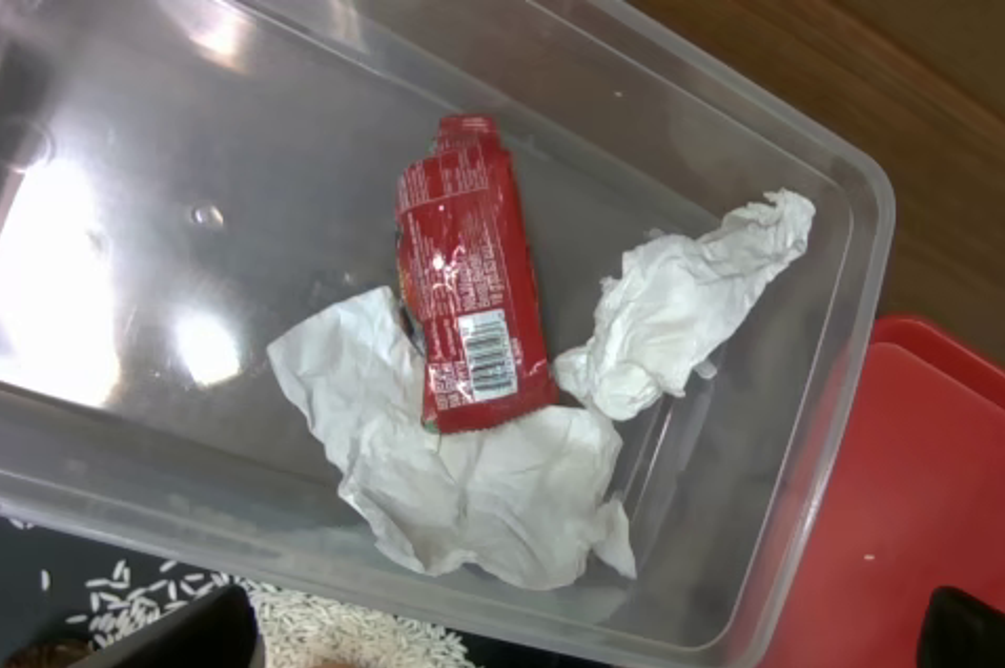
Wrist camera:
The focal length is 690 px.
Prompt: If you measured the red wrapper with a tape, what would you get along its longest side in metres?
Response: Probably 0.117m.

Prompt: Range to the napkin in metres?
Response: About 0.263m.

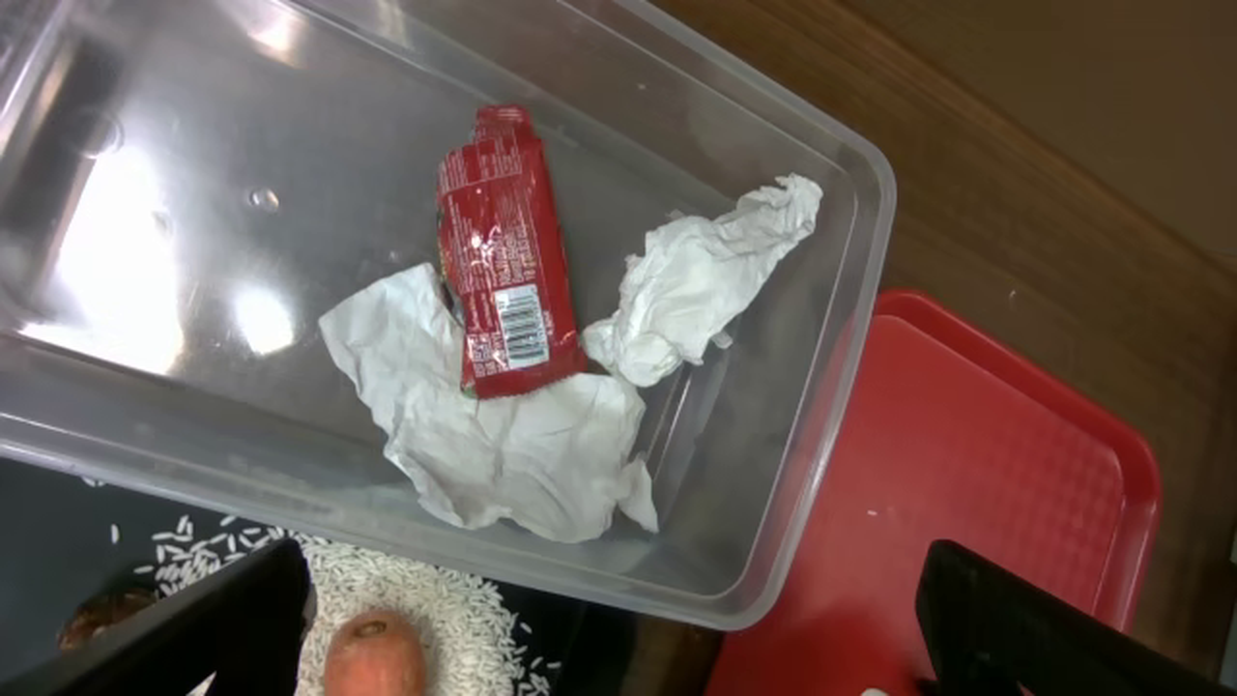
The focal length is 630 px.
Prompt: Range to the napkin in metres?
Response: About 0.263m.

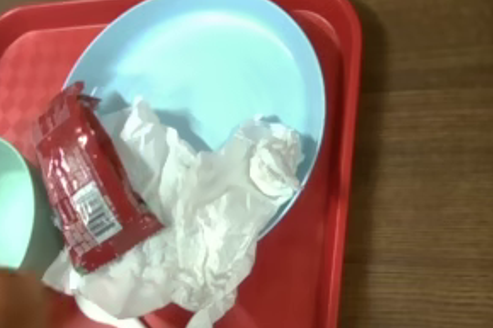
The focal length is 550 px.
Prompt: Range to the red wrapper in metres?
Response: About 0.313m.

